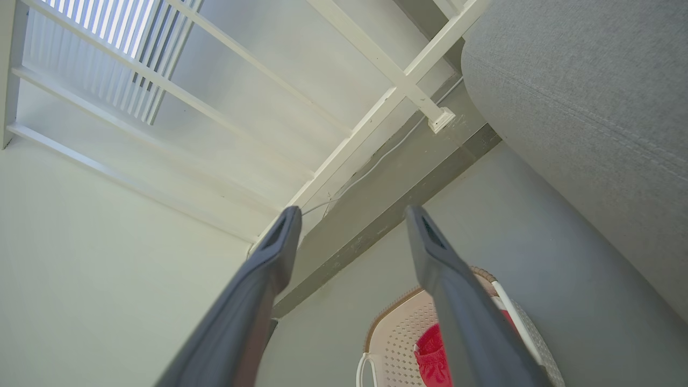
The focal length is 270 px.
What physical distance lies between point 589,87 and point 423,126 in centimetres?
66.2

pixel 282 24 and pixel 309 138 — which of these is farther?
pixel 309 138

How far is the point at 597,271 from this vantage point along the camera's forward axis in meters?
0.390

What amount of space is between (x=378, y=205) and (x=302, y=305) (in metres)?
0.532

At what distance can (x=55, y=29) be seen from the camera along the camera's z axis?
63.3cm

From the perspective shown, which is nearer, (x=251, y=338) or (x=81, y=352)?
(x=251, y=338)

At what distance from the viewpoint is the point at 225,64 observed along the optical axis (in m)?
0.882

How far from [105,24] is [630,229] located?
3.361 feet

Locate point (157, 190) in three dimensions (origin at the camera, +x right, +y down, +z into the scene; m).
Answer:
(-0.641, -0.011, 0.899)

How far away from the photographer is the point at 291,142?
1069mm

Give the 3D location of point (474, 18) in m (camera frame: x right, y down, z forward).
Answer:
(0.314, -0.419, 0.612)

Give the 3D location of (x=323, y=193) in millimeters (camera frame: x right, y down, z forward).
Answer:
(-87, -2, 1185)

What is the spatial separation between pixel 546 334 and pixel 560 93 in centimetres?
38.0

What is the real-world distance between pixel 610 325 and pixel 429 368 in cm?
28.5

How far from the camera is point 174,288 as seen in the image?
0.949 m

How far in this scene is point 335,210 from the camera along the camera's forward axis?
3.502 feet

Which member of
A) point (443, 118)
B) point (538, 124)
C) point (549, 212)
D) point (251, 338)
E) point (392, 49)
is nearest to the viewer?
point (251, 338)

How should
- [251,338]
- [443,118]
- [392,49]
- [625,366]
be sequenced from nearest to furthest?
[251,338] → [625,366] → [443,118] → [392,49]

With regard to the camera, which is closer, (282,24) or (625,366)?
(625,366)

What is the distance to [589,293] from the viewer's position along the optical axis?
386 mm

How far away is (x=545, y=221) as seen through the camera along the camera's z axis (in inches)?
19.20

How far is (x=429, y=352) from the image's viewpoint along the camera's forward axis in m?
0.497

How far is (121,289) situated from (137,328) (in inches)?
5.89
